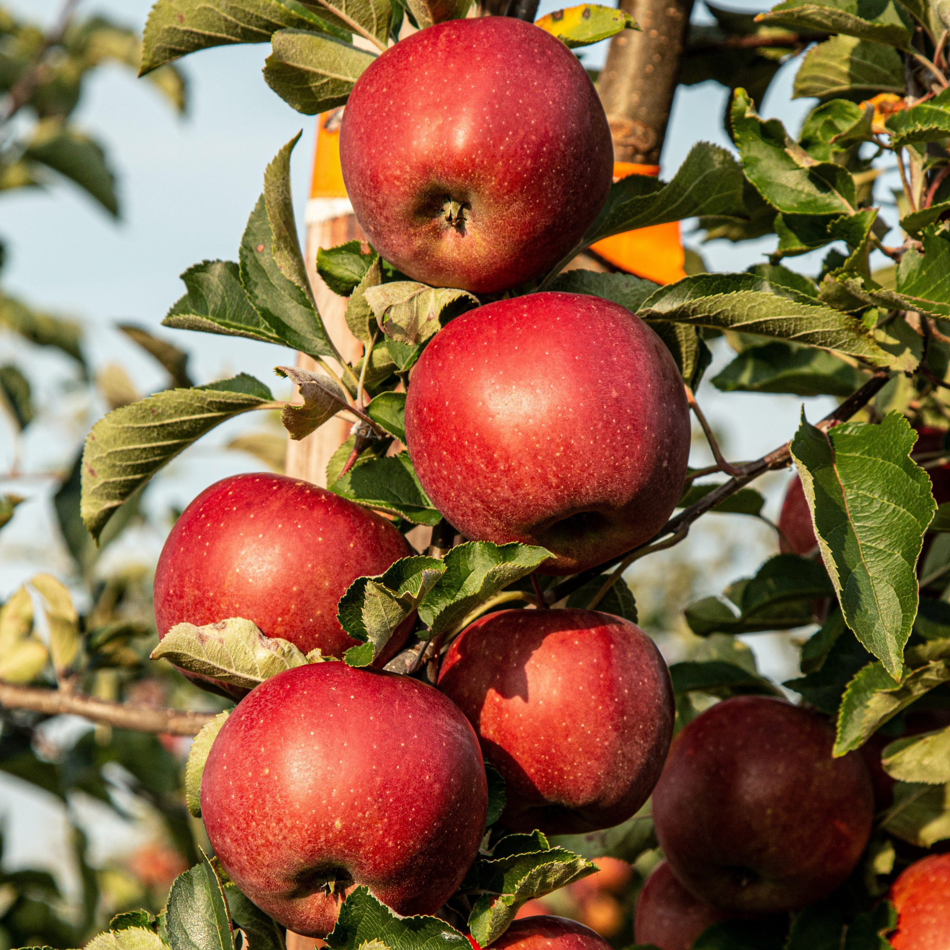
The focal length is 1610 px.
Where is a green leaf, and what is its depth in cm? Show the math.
Location: (867, 524)
Edge pixels: (850, 422), (894, 677)
Size in the image = sqrt((894 - 850)^2 + (677 - 422)^2) = 259 px
Physical size: about 7.2 cm
Depth = focal length * physical size / size in the image = 1610 * 7.2 / 259 = 44.8 cm
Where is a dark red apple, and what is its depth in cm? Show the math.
Location: (344, 795)
Edge pixels: (202, 801), (487, 786)
Size in the image = sqrt((487 - 202)^2 + (801 - 786)^2) = 285 px
Physical size: about 7.2 cm
Depth = focal length * physical size / size in the image = 1610 * 7.2 / 285 = 40.7 cm
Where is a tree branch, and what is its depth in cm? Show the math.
Location: (724, 489)
Edge pixels: (547, 600), (889, 375)
Size in the image = sqrt((889 - 547)^2 + (600 - 375)^2) = 409 px
Physical size: about 12.6 cm
Depth = focal length * physical size / size in the image = 1610 * 12.6 / 409 = 49.6 cm
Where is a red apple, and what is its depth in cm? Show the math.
Location: (550, 426)
Edge pixels: (417, 364), (681, 489)
Size in the image = sqrt((681 - 417)^2 + (489 - 364)^2) = 292 px
Physical size: about 7.8 cm
Depth = focal length * physical size / size in the image = 1610 * 7.8 / 292 = 43.0 cm
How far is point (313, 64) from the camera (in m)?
0.474
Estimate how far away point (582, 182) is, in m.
0.449
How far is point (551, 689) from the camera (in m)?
0.448
